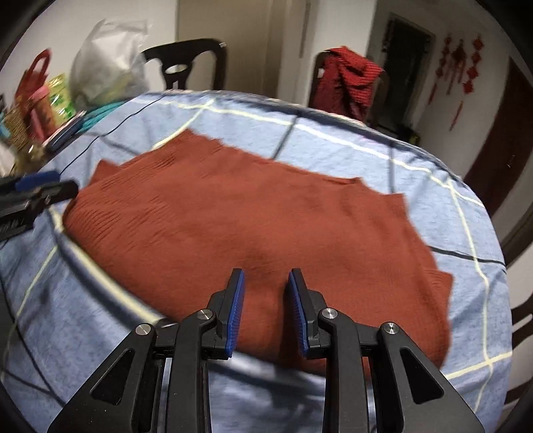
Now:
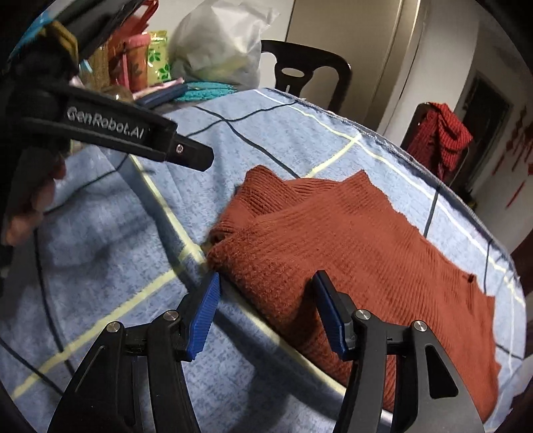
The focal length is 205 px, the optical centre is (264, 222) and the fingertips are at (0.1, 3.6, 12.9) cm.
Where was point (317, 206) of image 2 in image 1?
[129, 170]
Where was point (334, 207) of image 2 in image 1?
[147, 166]
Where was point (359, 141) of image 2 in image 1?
[210, 105]
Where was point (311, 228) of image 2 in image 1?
[118, 187]
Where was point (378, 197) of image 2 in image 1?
[202, 144]
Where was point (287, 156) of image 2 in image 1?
[137, 145]
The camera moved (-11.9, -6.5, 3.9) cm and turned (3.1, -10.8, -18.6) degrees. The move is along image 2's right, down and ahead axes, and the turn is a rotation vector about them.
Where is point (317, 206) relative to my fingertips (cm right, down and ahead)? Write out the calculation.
Match in image 1: (129, 170)
Lens distortion: too large to triangulate
Estimated depth ≈ 16.0 cm
Right of the camera ≈ 4.3 cm
Down from the camera ≈ -1.3 cm
From the fingertips = (right, down, depth) − fingertips = (4.3, -1.3, 16.0) − (0.1, 3.6, 12.9) = (4.2, -4.9, 3.1) cm
If I closed now, would that point be between the fingertips? no
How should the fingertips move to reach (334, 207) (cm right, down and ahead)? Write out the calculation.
Match in image 1: (147, 166)
Lens distortion: too large to triangulate
Estimated depth ≈ 16.7 cm
Right of the camera ≈ 6.0 cm
Down from the camera ≈ -1.3 cm
From the fingertips = (right, down, depth) − fingertips = (6.0, -1.3, 16.7) − (0.1, 3.6, 12.9) = (5.9, -4.9, 3.8) cm
If I closed now, would that point be between the fingertips? no
